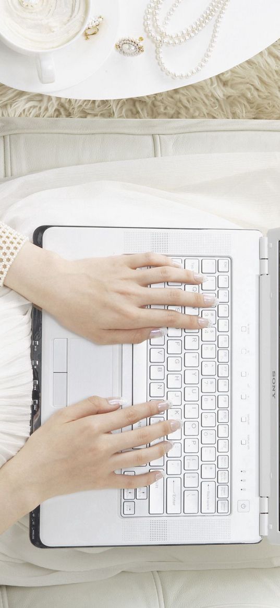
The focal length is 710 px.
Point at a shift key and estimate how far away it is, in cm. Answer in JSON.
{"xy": [156, 497], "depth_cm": 79.9}
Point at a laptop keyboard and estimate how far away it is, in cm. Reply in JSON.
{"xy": [194, 404], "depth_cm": 80.4}
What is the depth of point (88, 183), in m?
0.905
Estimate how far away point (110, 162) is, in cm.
93.8
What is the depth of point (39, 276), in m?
0.798
